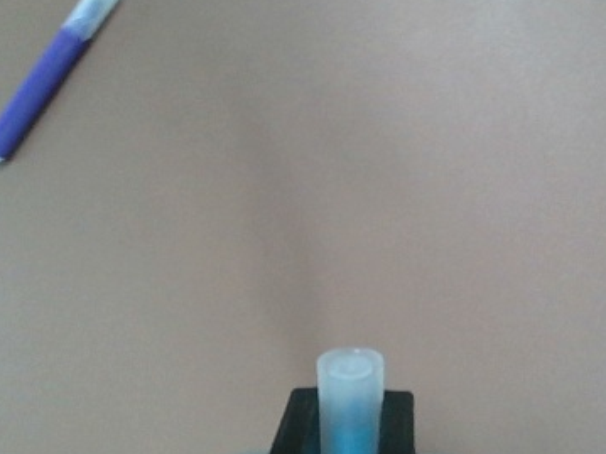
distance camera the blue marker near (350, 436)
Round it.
About 0.14 meters from the camera.
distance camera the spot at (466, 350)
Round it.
About 0.33 meters from the camera.
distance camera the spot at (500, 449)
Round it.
About 0.32 meters from the camera.
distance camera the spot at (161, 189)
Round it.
About 0.39 meters from the camera.
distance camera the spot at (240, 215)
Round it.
About 0.37 meters from the camera.
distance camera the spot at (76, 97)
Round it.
About 0.41 meters from the camera.
